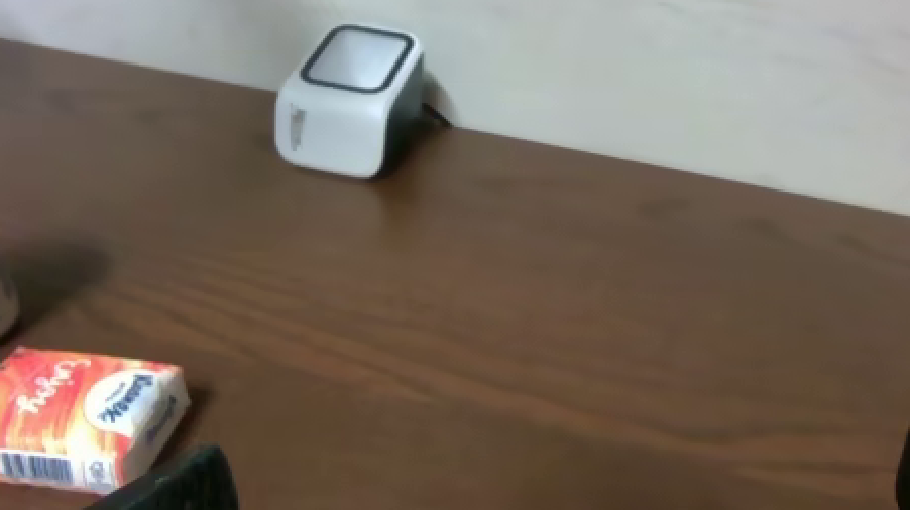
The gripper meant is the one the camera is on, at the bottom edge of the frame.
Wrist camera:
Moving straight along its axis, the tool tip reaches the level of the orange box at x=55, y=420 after 0.126 m.
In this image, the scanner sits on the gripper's left.
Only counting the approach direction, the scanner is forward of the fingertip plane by 0.395 m.
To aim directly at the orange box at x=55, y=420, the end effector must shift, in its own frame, down.
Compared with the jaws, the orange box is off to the left.
